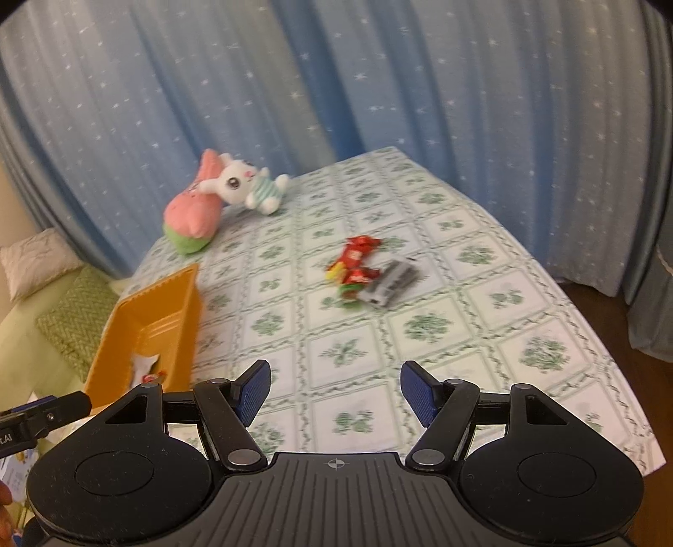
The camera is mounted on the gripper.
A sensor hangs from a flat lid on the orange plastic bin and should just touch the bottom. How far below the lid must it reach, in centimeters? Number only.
6.2
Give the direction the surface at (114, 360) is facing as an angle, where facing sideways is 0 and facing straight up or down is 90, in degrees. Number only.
13
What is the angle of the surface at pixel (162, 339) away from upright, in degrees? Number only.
89
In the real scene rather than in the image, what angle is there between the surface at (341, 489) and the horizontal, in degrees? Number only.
36
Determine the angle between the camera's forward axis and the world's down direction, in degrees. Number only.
53
